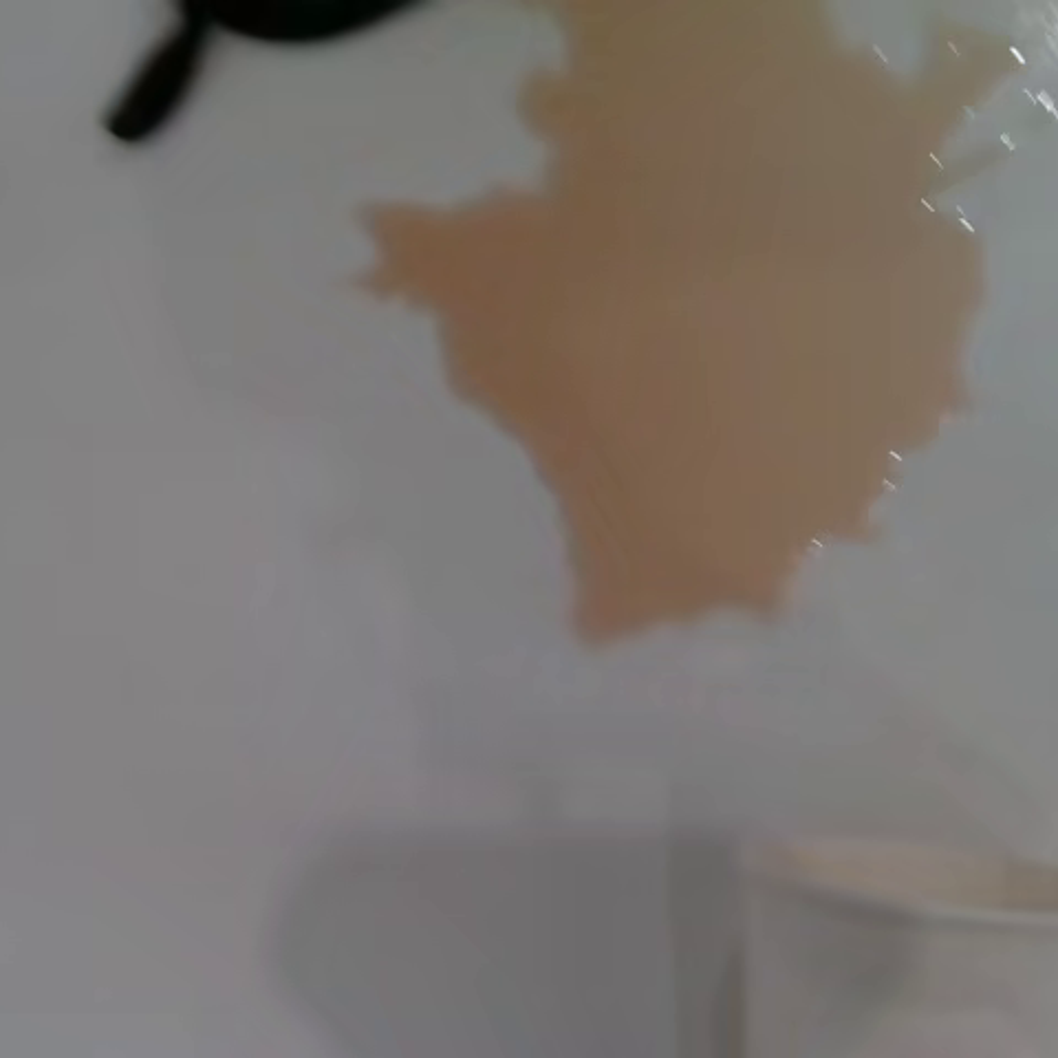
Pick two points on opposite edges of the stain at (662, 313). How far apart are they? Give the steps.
True size ≈ 15.5 cm
Endpoints: (376, 269), (960, 360)
Size in the image = sqrt((960 - 376)^2 + (360 - 269)^2) = 591 px
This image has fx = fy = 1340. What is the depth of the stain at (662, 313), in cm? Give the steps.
Distance = focal length * true size / size in the image = 1340 * 15.5 / 591 = 35.1 cm
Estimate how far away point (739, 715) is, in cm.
31.8
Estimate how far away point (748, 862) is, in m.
0.309
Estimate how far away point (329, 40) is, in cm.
37.9
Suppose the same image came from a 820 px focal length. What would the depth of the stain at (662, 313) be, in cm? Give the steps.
Distance = focal length * true size / size in the image = 820 * 15.5 / 591 = 21.5 cm
